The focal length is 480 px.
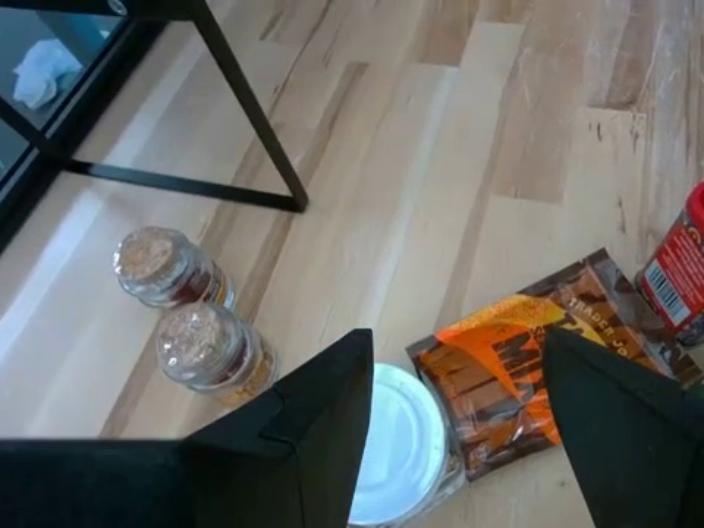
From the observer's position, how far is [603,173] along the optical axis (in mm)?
278

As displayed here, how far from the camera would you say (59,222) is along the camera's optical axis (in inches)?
14.03

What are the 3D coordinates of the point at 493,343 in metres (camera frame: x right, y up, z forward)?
(0.069, -0.039, 0.225)

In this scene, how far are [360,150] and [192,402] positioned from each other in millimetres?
189

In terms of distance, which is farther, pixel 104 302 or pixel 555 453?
pixel 104 302

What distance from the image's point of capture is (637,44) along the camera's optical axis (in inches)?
12.63

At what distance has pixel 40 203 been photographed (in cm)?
37.0

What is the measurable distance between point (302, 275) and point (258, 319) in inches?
1.43

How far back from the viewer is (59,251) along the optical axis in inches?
13.53

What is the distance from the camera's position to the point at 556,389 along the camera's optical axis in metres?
0.089

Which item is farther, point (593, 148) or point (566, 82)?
point (566, 82)

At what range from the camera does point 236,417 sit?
0.067 meters

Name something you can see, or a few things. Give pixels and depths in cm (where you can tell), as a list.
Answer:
- white-capped bottle (402, 439)
- orange flat packet (518, 373): 21.5 cm

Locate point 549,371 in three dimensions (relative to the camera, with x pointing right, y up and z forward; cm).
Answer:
(4.1, -2.2, 9.4)

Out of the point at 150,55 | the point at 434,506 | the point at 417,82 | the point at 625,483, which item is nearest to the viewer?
the point at 625,483

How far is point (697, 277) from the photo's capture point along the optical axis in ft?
0.607

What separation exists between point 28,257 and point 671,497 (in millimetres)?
392

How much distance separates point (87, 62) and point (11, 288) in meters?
0.193
